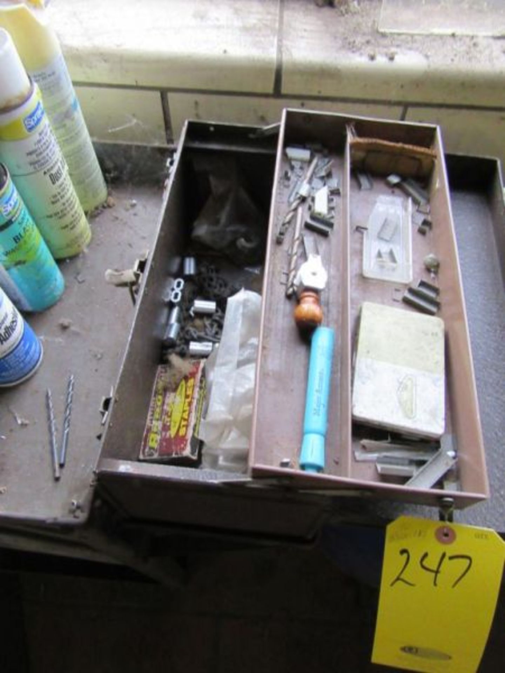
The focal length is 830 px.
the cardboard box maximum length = 9 centimetres.
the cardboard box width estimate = 5 centimetres.
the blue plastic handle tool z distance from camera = 66 centimetres.
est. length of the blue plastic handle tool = 11 centimetres.
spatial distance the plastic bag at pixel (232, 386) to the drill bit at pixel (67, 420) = 15 centimetres.
